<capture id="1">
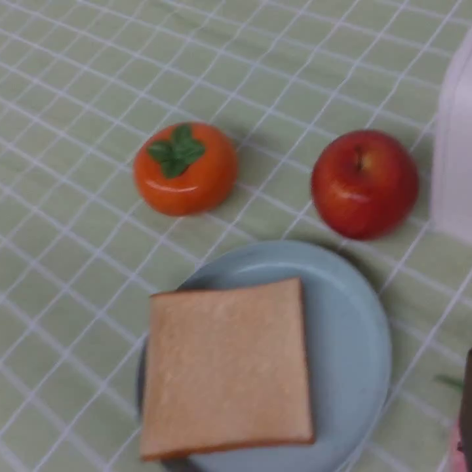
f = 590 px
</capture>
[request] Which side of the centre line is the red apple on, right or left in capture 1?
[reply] right
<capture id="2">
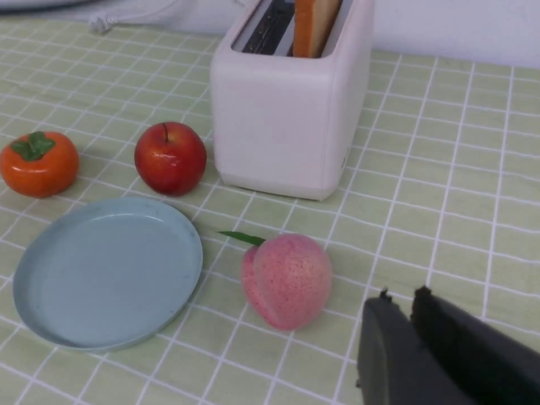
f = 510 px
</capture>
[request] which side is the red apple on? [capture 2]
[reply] left
